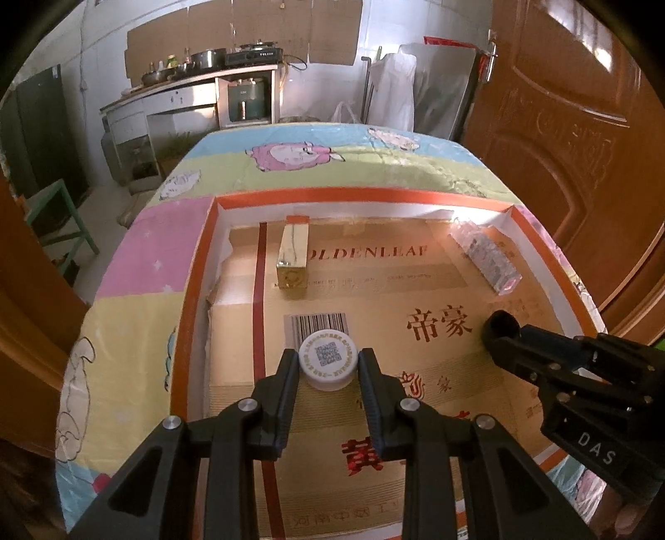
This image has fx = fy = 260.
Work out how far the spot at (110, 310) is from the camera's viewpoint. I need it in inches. About 5.5 in
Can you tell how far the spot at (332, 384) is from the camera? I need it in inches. About 4.5 in
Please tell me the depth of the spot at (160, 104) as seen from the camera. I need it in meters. About 0.947 m
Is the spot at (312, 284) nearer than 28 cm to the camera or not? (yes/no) Yes
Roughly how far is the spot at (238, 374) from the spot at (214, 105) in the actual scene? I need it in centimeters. About 167.1 cm
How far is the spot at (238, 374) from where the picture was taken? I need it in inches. About 4.9 in
